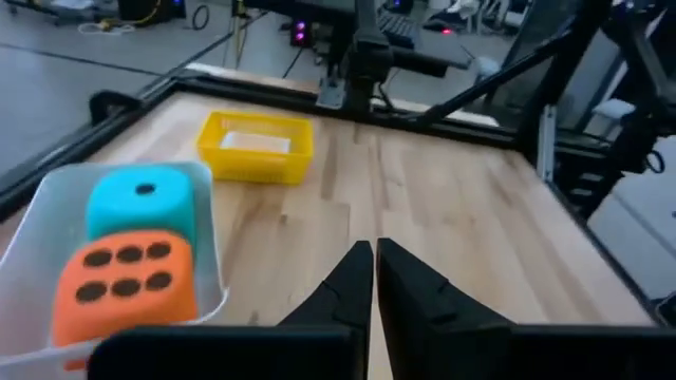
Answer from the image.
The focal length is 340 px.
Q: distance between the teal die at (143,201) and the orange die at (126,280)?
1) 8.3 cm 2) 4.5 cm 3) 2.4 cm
1
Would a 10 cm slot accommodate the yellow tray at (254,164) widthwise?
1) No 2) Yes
1
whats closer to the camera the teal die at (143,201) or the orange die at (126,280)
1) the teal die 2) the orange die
2
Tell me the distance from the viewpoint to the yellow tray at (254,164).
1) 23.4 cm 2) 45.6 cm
2
